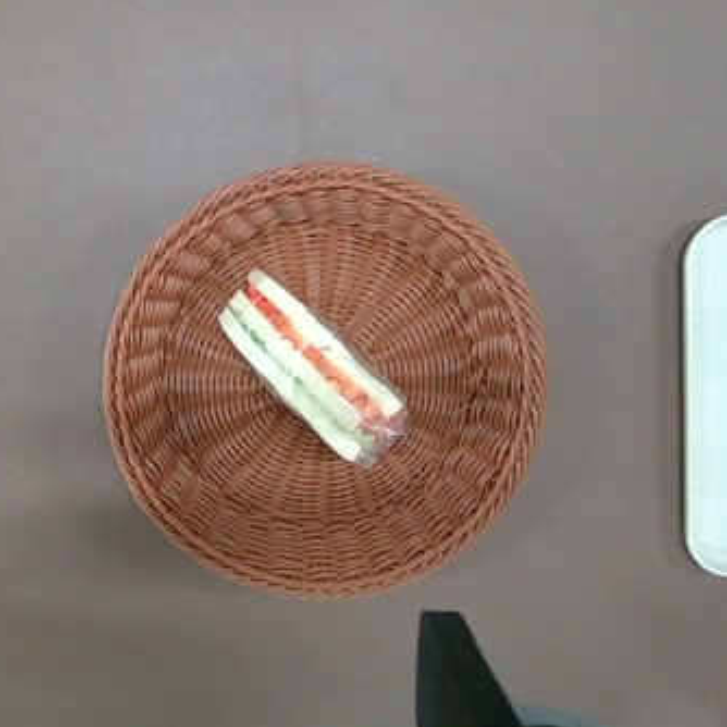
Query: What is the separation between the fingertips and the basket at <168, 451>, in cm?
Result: It measures 43.6 cm.
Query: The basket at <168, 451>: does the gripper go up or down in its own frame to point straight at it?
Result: Move down.
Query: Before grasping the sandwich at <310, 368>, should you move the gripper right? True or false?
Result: True
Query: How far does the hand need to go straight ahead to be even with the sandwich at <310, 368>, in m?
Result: Approx. 0.354 m.
